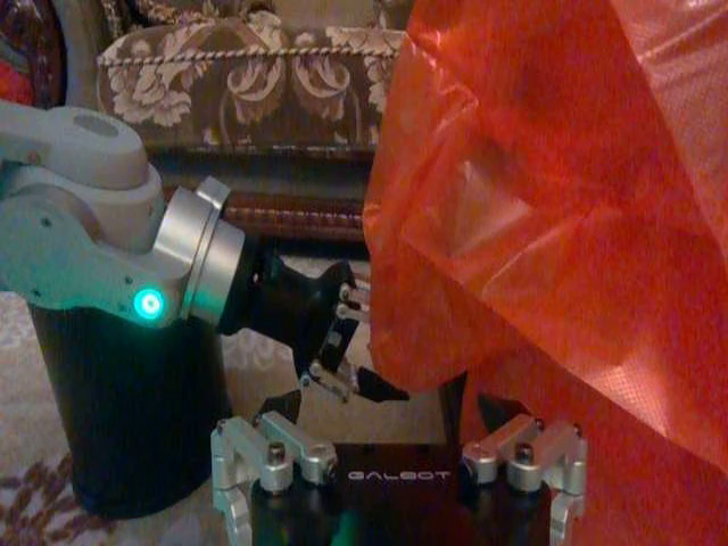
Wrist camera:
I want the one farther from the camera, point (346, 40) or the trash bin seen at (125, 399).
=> point (346, 40)
